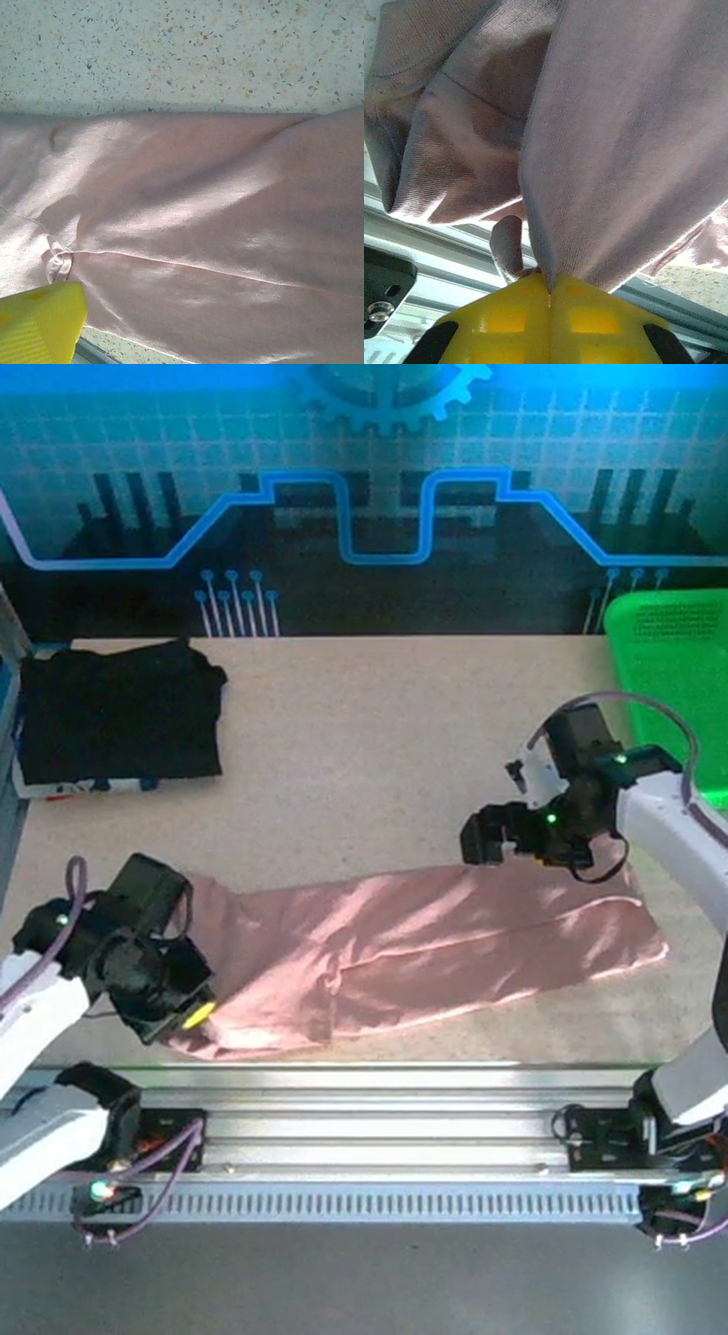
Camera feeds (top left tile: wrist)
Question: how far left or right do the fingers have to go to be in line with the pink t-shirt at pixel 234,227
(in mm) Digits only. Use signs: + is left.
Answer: -3

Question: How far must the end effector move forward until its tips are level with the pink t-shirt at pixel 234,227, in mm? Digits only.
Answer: 109

